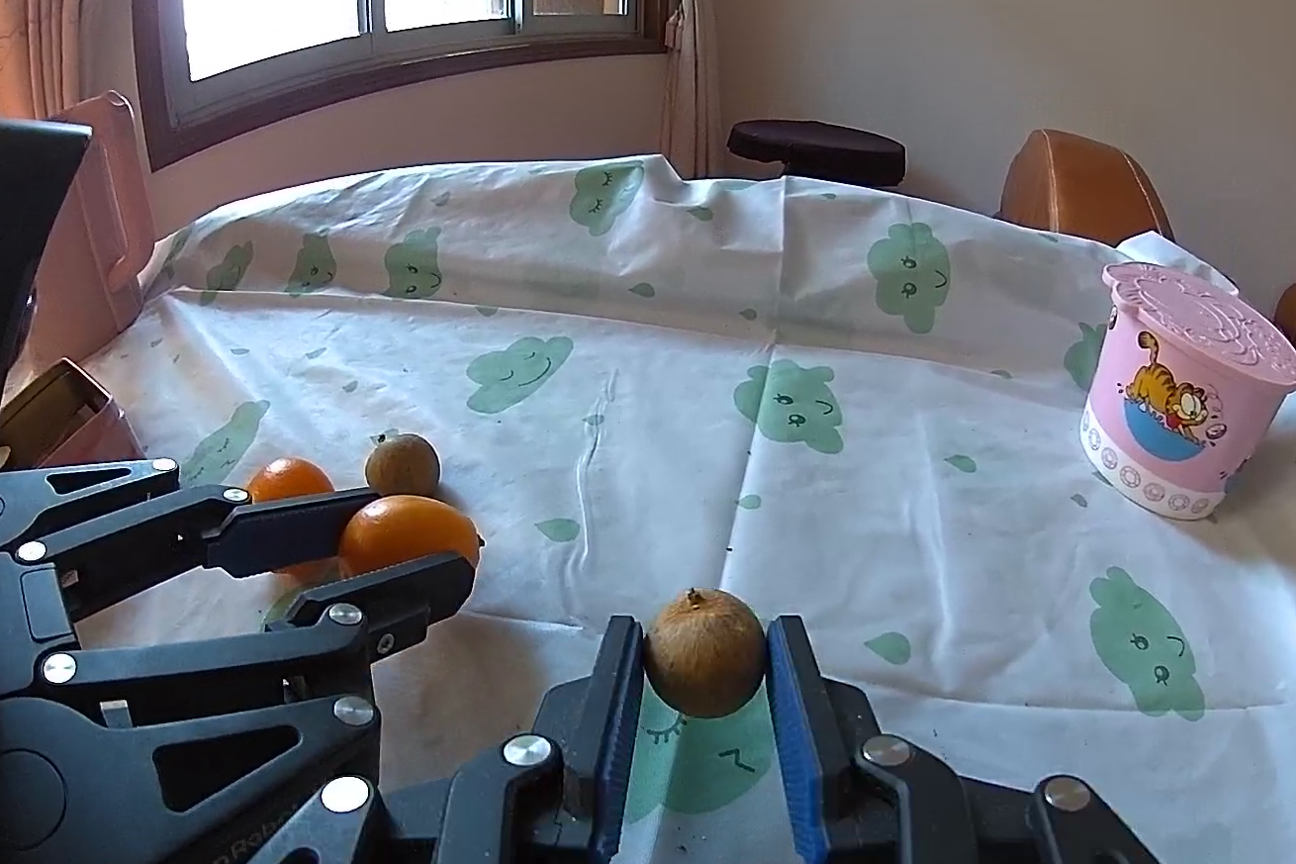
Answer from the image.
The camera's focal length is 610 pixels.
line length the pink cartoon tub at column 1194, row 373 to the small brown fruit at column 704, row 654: 21 cm.
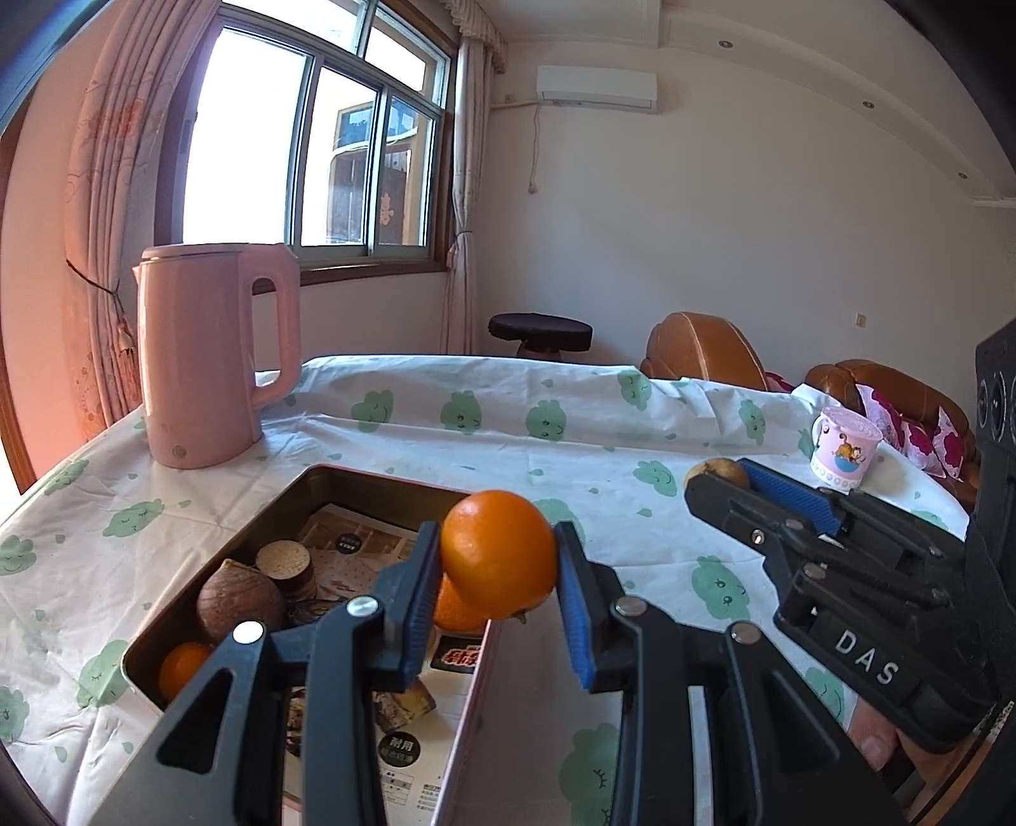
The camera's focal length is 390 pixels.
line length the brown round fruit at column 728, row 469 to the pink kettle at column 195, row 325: 40 cm.
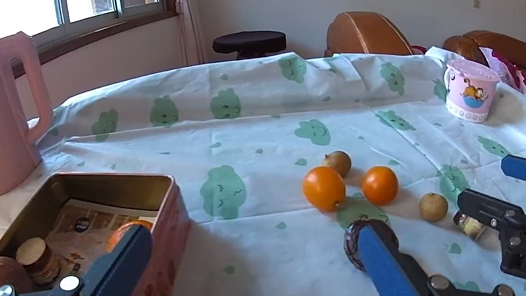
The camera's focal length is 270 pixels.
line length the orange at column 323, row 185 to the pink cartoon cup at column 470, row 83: 33 cm.
